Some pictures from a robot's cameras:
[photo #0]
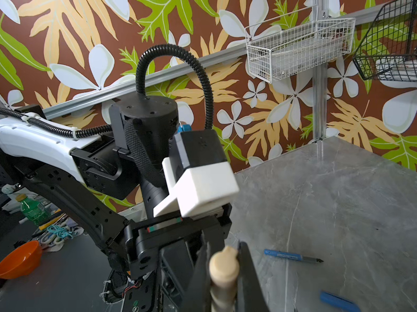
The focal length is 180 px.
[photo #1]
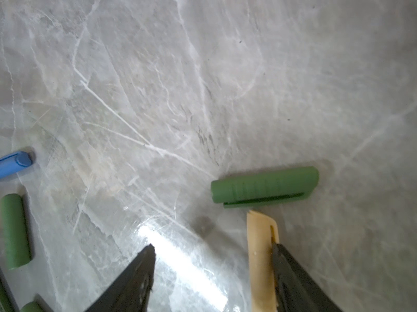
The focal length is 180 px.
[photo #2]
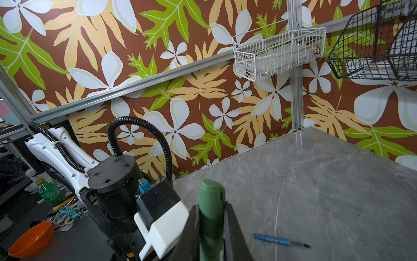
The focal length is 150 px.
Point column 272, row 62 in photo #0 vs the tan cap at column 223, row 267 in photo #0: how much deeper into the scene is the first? Point column 272, row 62 in photo #0 is more remote from the camera than the tan cap at column 223, row 267 in photo #0 by 0.389 meters.
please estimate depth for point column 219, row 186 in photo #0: The camera sees point column 219, row 186 in photo #0 at a depth of 0.104 meters.
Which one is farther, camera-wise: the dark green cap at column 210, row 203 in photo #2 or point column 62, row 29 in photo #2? Measured from the camera, the farther of the dark green cap at column 210, row 203 in photo #2 and point column 62, row 29 in photo #2 is point column 62, row 29 in photo #2.
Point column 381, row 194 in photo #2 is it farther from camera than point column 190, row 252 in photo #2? yes
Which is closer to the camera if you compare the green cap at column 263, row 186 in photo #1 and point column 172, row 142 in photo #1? The green cap at column 263, row 186 in photo #1 and point column 172, row 142 in photo #1 differ in depth, and the closer of them is the green cap at column 263, row 186 in photo #1.
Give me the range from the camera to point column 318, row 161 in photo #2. The distance between the lens and point column 318, row 161 in photo #2 is 0.520 meters.
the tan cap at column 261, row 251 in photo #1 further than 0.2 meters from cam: no
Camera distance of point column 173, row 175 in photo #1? The depth at point column 173, row 175 in photo #1 is 0.122 meters.
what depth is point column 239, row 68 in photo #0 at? Looking through the camera, point column 239, row 68 in photo #0 is about 0.611 meters away.
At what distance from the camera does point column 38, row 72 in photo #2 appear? Relative to the camera, point column 38, row 72 in photo #2 sits at a depth of 0.469 meters.
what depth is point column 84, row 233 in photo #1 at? Point column 84, row 233 in photo #1 has a depth from the camera of 0.142 meters.
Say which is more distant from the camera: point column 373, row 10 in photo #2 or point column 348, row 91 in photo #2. When point column 373, row 10 in photo #2 and point column 348, row 91 in photo #2 are compared by camera distance, the farther is point column 348, row 91 in photo #2.
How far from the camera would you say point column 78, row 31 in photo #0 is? The picture puts point column 78, row 31 in photo #0 at a depth of 0.494 meters.
